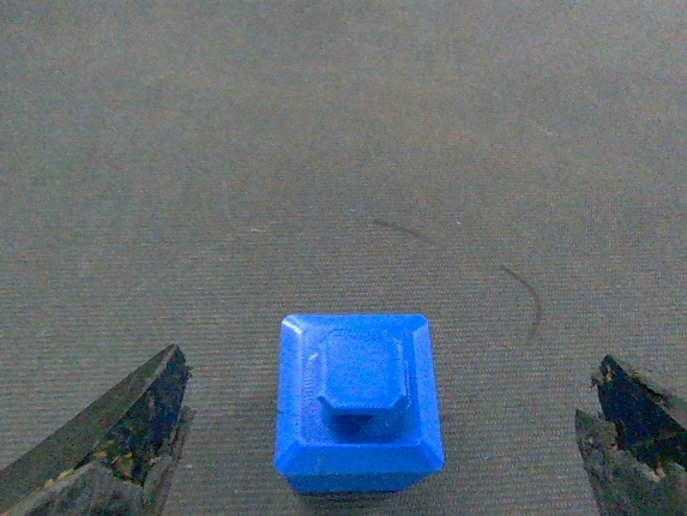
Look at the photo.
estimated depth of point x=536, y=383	0.213 meters
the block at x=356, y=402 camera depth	0.120 meters
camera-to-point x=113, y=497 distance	0.073 meters
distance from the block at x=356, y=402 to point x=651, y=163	0.274 meters
